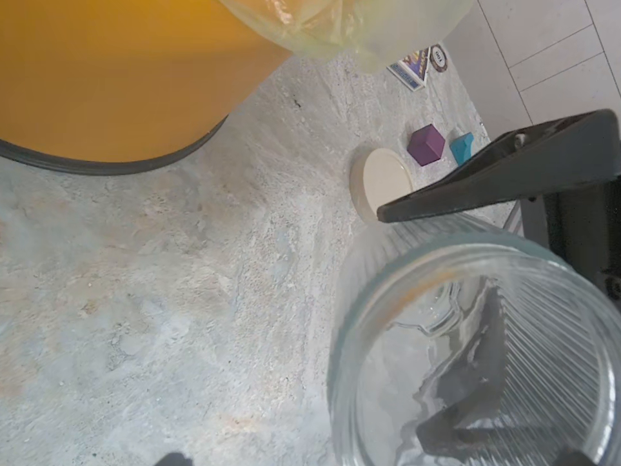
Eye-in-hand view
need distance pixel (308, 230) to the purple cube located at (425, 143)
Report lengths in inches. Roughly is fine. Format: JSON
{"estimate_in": 7}
